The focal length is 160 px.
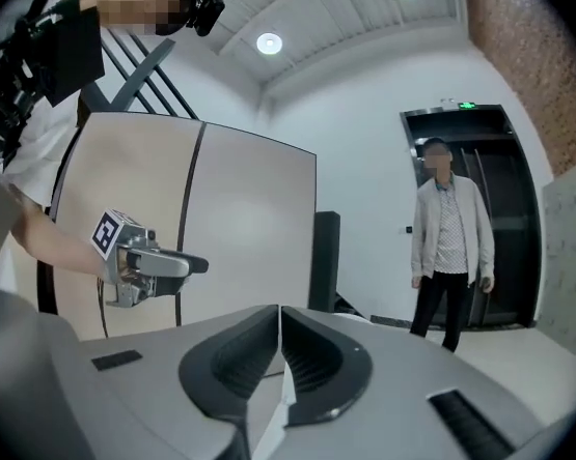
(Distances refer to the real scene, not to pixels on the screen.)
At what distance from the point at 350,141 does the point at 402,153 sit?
0.911 metres

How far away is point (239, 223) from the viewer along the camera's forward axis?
93.2 centimetres

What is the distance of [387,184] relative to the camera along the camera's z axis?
2.072m

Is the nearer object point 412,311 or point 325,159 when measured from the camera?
point 412,311

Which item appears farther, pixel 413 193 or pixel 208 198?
pixel 413 193

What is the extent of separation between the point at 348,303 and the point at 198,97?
4849 mm

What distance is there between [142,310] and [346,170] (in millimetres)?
2975

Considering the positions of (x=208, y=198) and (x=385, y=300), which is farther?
(x=385, y=300)

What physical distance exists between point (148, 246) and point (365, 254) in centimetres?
241.4

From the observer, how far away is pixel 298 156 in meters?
1.169

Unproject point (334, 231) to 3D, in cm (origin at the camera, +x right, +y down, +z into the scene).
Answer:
(33.4, 1.1, 110.2)

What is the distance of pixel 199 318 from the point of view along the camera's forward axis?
30.71 inches

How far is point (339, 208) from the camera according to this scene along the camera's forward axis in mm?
2485

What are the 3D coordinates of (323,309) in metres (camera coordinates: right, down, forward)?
(0.256, 0.567, 1.042)

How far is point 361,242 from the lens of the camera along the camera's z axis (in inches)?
87.49

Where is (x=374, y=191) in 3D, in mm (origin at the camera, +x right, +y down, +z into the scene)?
(1304, -585, 2185)

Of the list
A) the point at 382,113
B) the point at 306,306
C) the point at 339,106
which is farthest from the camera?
the point at 339,106

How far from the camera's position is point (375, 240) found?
2.113 m

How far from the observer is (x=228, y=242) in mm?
897

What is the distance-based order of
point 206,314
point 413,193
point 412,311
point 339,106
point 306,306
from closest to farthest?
point 206,314 → point 306,306 → point 412,311 → point 413,193 → point 339,106

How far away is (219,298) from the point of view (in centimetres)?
84.6

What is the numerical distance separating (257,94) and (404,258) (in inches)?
206.16

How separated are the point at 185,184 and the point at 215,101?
3466 millimetres
